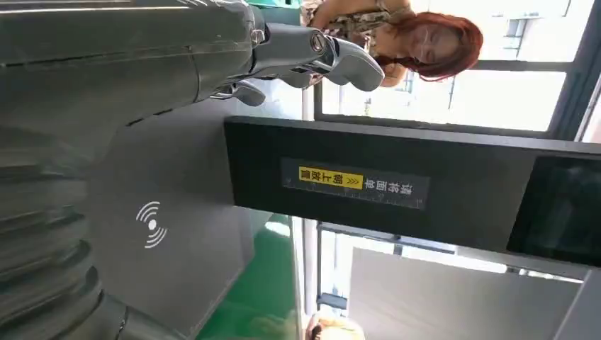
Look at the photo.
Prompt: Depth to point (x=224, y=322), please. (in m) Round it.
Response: Estimated at 0.51 meters.

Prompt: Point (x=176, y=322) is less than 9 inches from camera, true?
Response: No

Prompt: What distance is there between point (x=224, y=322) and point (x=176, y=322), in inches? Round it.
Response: Just about 5 inches.

